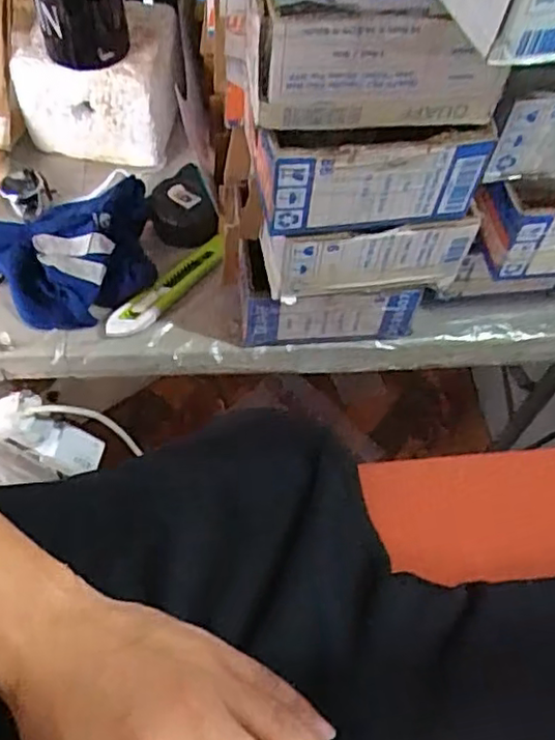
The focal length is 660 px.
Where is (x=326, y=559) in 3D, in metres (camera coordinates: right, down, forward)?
(0.027, 0.104, 0.365)

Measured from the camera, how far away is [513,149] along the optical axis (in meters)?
0.495

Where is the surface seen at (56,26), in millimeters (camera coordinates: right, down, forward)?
(-206, -320, 610)

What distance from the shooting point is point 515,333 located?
0.644m

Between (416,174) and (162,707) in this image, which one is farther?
(416,174)

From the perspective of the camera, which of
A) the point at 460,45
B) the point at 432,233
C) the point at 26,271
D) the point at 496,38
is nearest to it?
the point at 496,38

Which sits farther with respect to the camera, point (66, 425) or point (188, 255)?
point (66, 425)

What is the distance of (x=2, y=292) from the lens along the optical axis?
63.3 centimetres

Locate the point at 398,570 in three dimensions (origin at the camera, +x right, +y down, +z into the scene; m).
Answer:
(0.066, 0.109, 0.363)

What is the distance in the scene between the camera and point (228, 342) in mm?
617

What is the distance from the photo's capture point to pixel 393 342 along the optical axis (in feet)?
2.066

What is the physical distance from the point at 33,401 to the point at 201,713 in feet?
1.486

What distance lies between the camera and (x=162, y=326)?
615 mm

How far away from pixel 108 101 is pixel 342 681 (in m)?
0.588

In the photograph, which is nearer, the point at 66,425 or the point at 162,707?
the point at 162,707

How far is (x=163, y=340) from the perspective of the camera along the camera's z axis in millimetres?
610

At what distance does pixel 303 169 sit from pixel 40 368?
330mm

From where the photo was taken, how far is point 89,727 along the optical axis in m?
0.274

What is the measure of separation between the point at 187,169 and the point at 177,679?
21.02 inches

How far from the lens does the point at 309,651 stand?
0.337 m

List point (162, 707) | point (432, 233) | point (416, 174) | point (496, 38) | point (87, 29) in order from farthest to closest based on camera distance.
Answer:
point (87, 29), point (432, 233), point (416, 174), point (496, 38), point (162, 707)

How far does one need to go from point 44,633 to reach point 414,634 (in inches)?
7.09

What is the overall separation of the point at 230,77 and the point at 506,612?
0.403m
